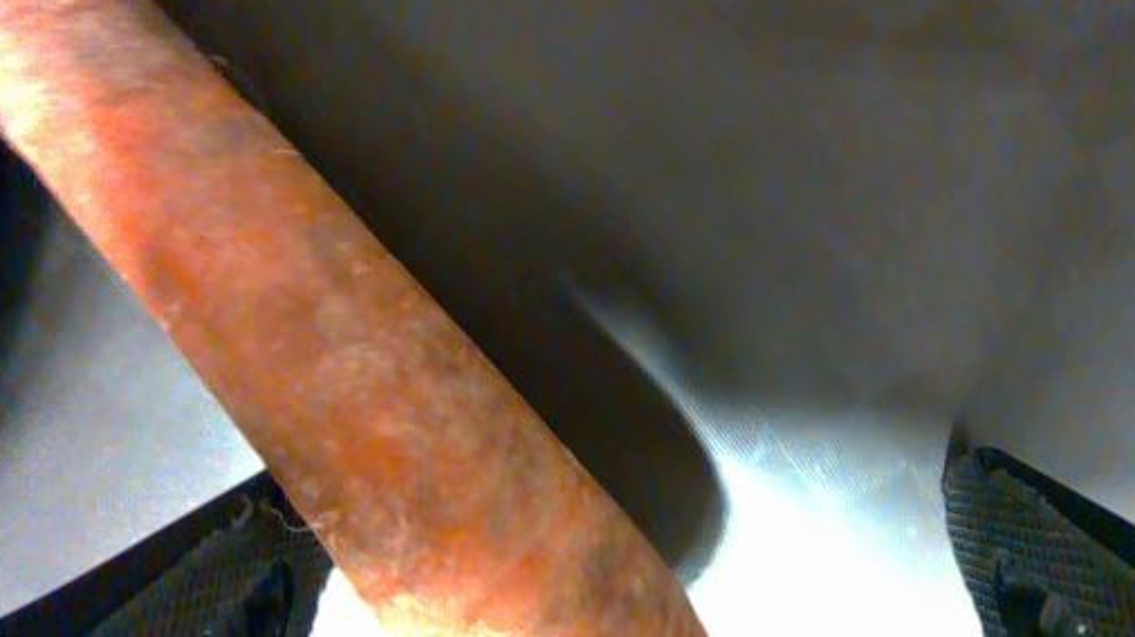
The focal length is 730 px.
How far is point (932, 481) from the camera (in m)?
0.097
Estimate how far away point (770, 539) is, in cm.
10.1
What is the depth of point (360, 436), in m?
0.071
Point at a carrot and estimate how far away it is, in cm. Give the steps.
Pixel: (483, 543)
Endpoints: (180, 349), (342, 205)
Size in pixels = sqrt((342 - 180)^2 + (349 - 205)^2) = 217 px
Physical size ≈ 2.2 cm
Distance = focal length * physical size / size in pixels = 730 * 2.2 / 217 = 7.4 cm
